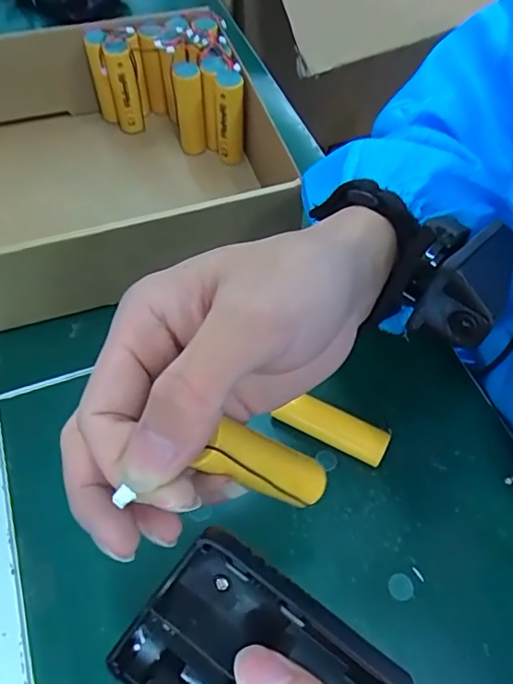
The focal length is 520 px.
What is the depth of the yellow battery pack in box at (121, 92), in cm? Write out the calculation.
Edges: (113, 39), (134, 133)
Real size: about 8.3 cm
Apparent size = sqrt((134 - 113)^2 + (133 - 39)^2) = 96 px
Depth = focal length * real size / apparent size = 520 * 8.3 / 96 = 45.0 cm
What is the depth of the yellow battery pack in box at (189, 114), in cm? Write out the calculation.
Edges: (185, 61), (193, 155)
Real size: about 7.9 cm
Apparent size = sqrt((193 - 185)^2 + (155 - 61)^2) = 94 px
Depth = focal length * real size / apparent size = 520 * 7.9 / 94 = 43.7 cm
